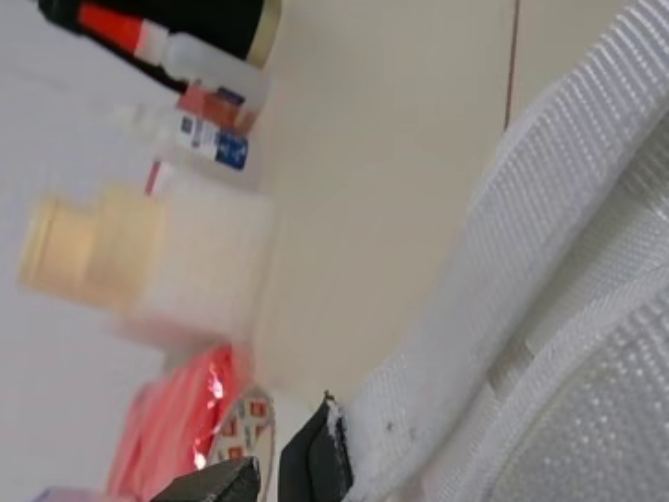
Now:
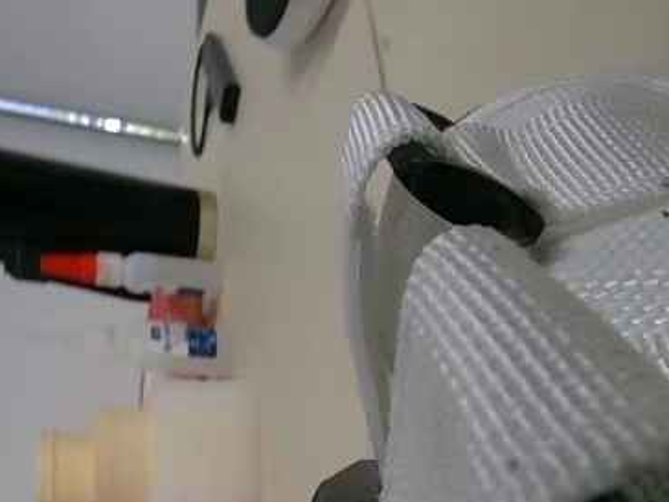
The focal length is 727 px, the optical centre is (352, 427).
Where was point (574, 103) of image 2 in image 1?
out of view
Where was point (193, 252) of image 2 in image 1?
[244, 54]
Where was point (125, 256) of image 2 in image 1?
[172, 34]
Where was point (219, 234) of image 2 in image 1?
[275, 43]
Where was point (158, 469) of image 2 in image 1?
[160, 263]
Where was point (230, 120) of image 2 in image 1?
out of view
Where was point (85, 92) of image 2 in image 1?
out of view
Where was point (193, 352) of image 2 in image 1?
[220, 157]
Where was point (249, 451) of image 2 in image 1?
[255, 272]
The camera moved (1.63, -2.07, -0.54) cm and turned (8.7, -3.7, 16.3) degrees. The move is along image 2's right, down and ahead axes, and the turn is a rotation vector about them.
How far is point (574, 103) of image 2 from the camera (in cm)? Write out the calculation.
In image 1: out of view, so can't triangulate
Depth ≈ 8.8 cm
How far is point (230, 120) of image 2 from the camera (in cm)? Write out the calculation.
In image 1: out of view, so can't triangulate
Depth ≈ 46.2 cm
